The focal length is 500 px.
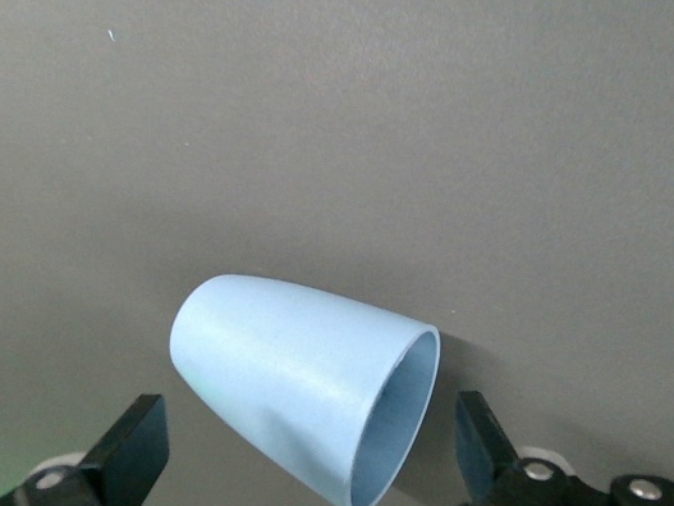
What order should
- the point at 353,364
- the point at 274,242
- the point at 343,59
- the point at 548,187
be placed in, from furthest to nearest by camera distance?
the point at 274,242 → the point at 343,59 → the point at 548,187 → the point at 353,364

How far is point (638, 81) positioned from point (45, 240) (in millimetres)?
358

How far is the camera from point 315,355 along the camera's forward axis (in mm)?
172

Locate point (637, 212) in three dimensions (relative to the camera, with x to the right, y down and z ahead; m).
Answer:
(0.118, -0.016, 0.191)

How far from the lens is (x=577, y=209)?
20.0 cm

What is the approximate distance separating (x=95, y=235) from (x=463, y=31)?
25.2 centimetres

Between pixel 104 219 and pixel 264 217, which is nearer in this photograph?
pixel 264 217

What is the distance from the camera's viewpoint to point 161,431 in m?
0.150

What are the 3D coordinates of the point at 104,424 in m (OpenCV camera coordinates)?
(-0.151, 0.111, 0.325)

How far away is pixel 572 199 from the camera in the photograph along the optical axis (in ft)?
0.658

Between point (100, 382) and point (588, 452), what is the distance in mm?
285

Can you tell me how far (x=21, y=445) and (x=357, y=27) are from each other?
367 mm

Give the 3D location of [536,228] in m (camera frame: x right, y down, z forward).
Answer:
(0.084, -0.010, 0.207)

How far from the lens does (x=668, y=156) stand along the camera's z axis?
0.608 ft

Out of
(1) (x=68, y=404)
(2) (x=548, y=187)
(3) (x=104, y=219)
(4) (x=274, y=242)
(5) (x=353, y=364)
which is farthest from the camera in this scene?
(1) (x=68, y=404)

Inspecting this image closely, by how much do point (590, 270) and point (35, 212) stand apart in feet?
1.136

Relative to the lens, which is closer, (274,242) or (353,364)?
(353,364)

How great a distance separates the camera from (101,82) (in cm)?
31.1

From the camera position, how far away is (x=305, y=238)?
25.5cm

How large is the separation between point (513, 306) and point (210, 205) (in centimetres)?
16.9

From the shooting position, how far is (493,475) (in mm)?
116

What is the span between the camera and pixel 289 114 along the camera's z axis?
25.5cm
